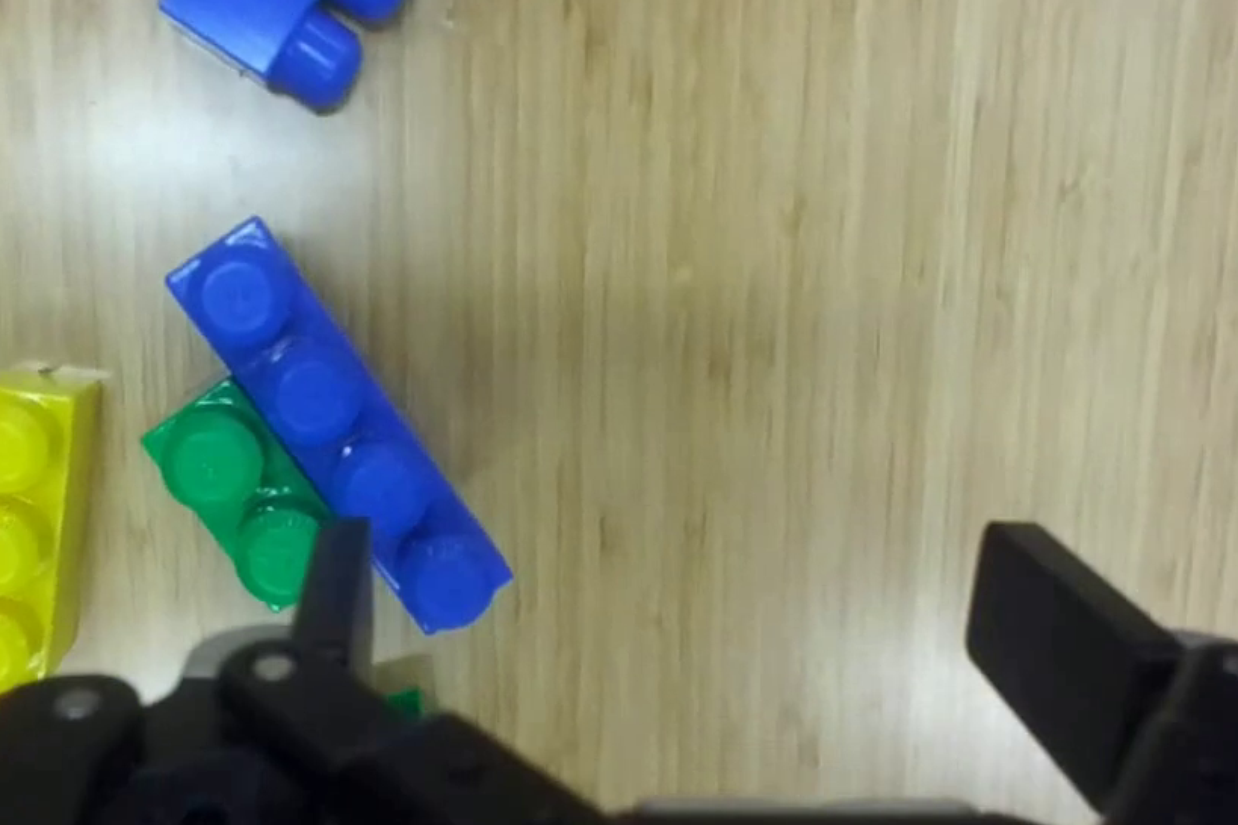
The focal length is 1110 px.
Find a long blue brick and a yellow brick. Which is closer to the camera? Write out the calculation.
Long blue brick: at (334, 407), depth ≈ 28.6 cm
Yellow brick: at (18, 525), depth ≈ 32.5 cm
Comparison: 28.6 < 32.5
Closer to the camera: long blue brick
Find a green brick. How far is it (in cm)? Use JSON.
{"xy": [229, 467], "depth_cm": 28.8}
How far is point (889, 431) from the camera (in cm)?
40.8
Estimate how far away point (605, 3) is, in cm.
37.0
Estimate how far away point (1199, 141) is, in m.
0.406
